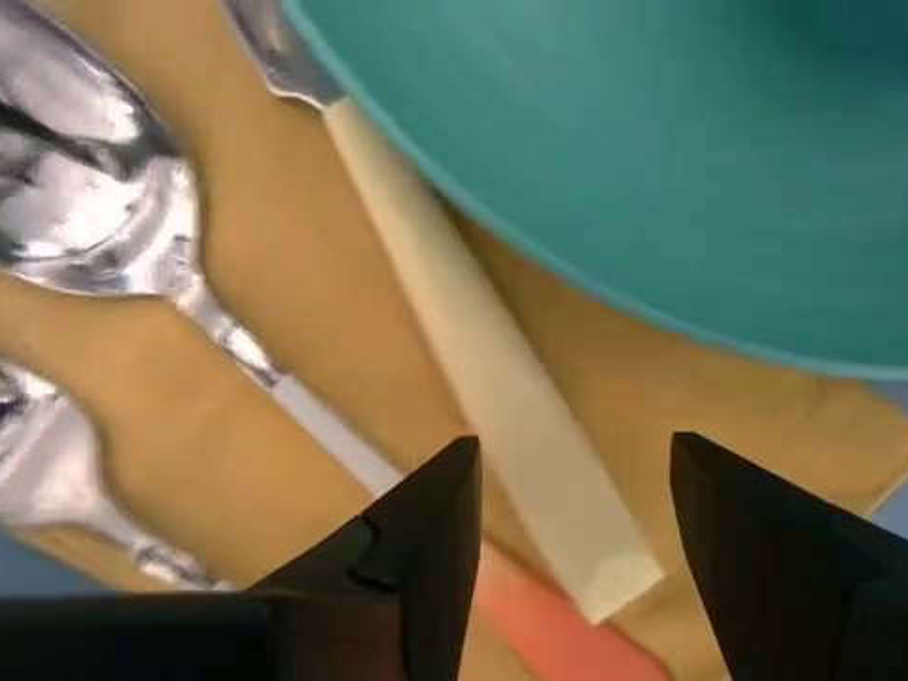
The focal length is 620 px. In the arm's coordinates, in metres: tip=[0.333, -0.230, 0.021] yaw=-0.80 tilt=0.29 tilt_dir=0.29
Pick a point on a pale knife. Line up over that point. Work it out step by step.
Pale knife: pixel (473, 381)
Going straight down, the gripper lands at: (567, 449)
Gap right in the picture ≈ -0.016 m
Gap up in the picture ≈ 0.013 m
Picture right, in the arm's axes = (cos(yaw), sin(yaw)) = (cos(-0.80), sin(-0.80)) = (0.697, -0.717)
Picture up, in the arm's axes = (-sin(yaw), cos(yaw)) = (0.717, 0.697)
Move = gap right × picture right + gap up × picture up = -0.016 × (0.697, -0.717) + 0.013 × (0.717, 0.697) = (-0.002, 0.021) m
New position = tip + move = (0.333, -0.230) + (-0.002, 0.021) = (0.331, -0.209) m
Distance to move = √((-0.002)² + 0.021²) = 0.021 m
Lined up already (within 0.02 m)? 0.021 ≥ 0.02, so no
